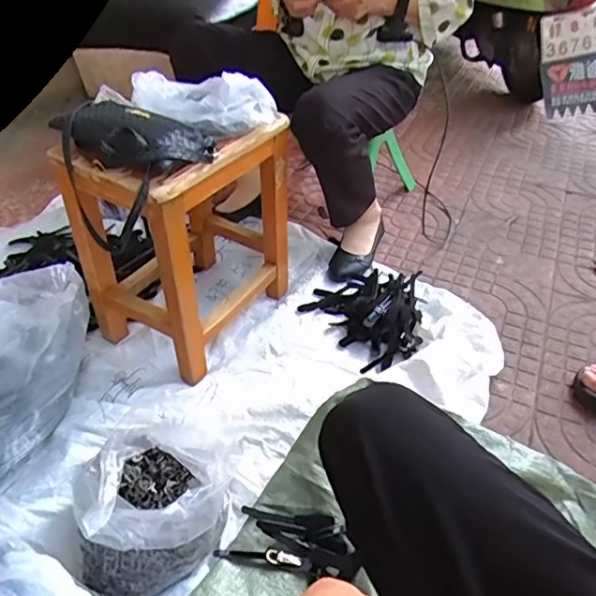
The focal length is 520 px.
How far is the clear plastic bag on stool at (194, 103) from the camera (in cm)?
84.0
